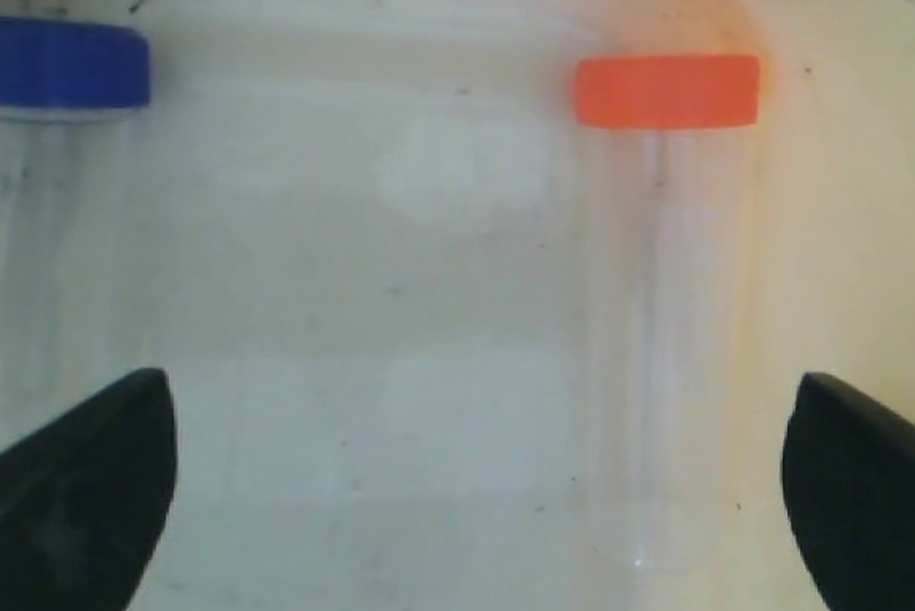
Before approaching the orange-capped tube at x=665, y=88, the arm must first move 3.5 cm right and 4.2 cm up.
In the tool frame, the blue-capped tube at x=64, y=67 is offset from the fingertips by 7.1 cm left, 4.9 cm up and 3.2 cm forward.
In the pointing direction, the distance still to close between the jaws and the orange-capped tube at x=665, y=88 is 5.0 cm.
